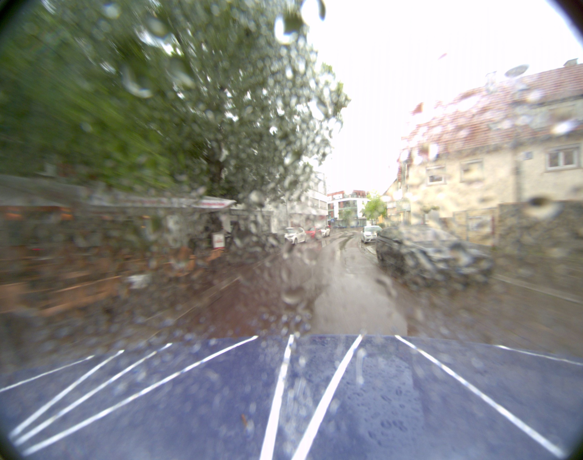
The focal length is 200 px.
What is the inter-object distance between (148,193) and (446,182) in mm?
16568

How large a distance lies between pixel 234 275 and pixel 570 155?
2063 centimetres

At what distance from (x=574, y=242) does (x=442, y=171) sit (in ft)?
24.9

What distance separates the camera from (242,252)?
1032 centimetres

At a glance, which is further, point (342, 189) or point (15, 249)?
point (342, 189)

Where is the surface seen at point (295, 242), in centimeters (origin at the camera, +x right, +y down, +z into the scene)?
(27, 84, 1664)

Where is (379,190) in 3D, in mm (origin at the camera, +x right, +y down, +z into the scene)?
(11490, -5594, 27114)

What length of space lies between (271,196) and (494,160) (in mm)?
13775

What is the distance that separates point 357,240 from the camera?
20.3m

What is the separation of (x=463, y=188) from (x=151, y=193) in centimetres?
1671

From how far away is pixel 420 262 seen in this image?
4906 mm

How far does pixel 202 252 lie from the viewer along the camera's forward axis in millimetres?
9189

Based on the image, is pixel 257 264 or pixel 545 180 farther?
pixel 545 180

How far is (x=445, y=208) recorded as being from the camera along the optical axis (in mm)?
13736

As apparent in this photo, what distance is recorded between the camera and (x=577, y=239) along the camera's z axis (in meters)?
7.67

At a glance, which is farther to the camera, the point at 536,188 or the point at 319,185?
the point at 319,185

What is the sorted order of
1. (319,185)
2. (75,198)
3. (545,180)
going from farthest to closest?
(319,185), (545,180), (75,198)

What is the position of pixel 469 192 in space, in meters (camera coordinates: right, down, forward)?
(11.31, -2.53, 13.06)

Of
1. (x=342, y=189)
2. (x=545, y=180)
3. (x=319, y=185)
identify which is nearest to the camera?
(x=545, y=180)

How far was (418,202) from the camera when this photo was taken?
14500 millimetres

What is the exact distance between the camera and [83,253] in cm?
964

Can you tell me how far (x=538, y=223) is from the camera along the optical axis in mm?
8019

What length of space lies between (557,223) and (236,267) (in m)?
12.6
